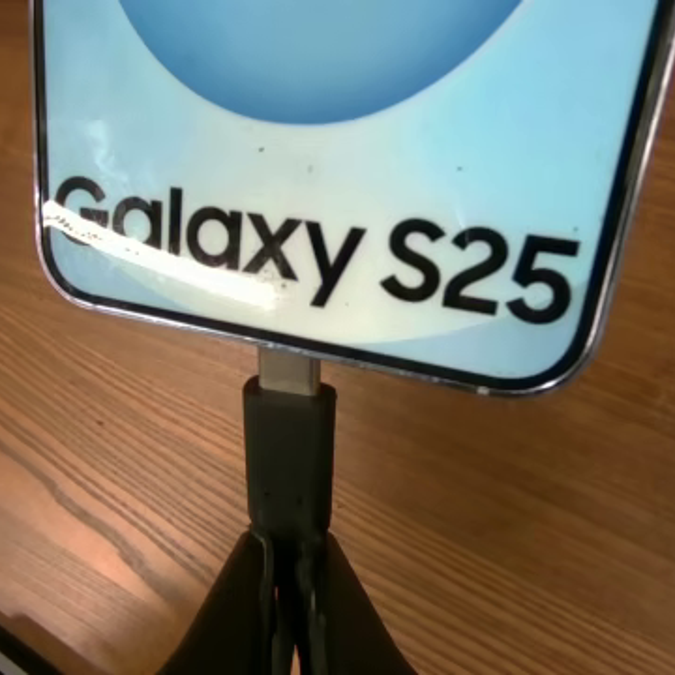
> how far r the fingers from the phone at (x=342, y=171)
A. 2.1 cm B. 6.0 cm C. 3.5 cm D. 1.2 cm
B.
